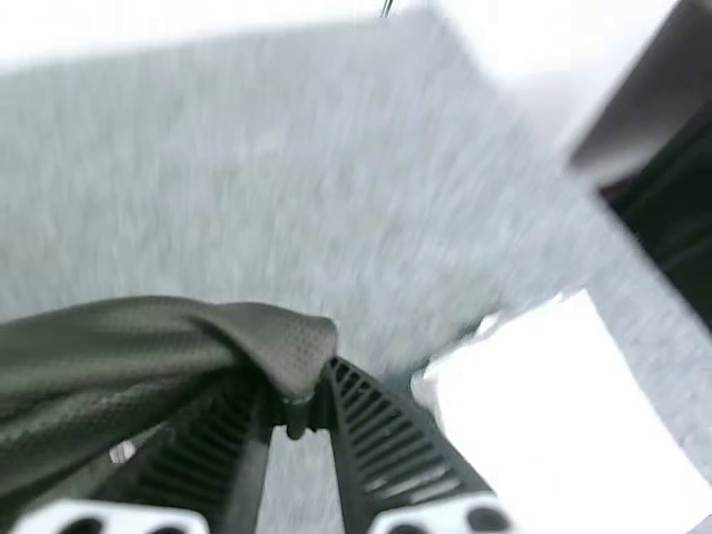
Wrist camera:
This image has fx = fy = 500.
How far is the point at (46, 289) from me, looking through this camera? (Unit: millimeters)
319
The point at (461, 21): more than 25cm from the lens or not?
yes
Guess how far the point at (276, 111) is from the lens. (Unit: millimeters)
430
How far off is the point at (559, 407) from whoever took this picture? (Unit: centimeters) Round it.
33
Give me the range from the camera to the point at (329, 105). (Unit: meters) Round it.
0.45
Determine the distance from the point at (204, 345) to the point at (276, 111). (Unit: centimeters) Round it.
35
